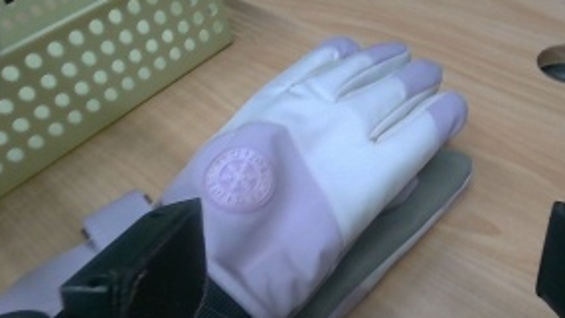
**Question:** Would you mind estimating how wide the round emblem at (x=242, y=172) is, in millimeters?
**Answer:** Around 27 mm across.

